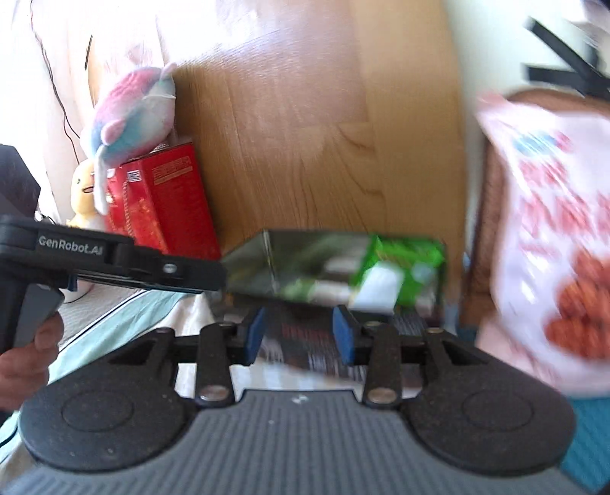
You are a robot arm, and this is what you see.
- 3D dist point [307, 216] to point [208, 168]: 16.4 cm
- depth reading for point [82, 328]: 29.1 cm
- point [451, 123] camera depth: 20.8 cm
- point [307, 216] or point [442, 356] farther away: Point [307, 216]
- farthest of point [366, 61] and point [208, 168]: Point [208, 168]
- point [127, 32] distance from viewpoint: 34.7 cm
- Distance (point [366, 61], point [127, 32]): 46.5 cm
